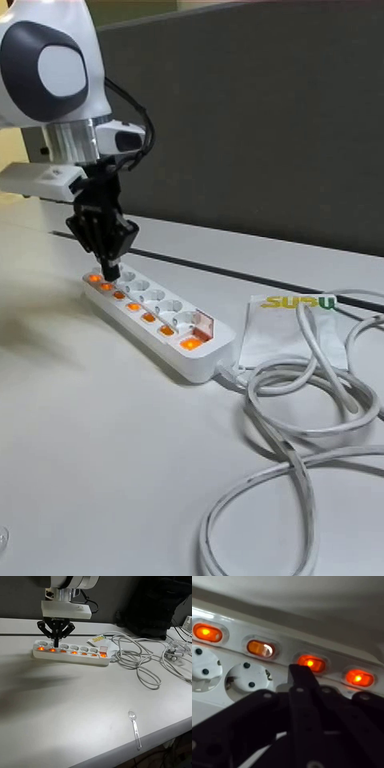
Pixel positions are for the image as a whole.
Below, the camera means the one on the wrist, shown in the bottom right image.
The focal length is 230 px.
The distance from the camera to the lit end switch at <359, 677> is 18.8 centimetres.
The span of the lit end switch at <359, 677> along its longest direction is 2.5 centimetres.
The span of the lit end switch at <359, 677> from edge to edge is 1.5 centimetres.
